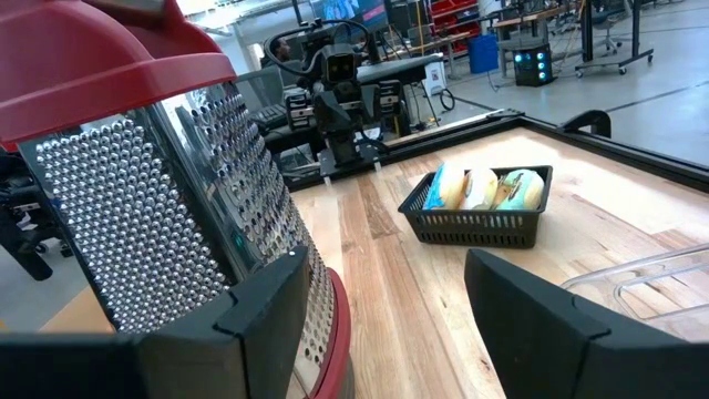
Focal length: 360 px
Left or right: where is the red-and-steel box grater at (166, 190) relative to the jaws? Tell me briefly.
Pretty sure it's left.
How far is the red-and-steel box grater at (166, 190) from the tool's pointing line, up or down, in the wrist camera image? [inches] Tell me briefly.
Go 0.2 in up.
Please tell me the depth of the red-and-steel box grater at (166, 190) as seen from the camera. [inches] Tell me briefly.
Roughly 6.2 in.
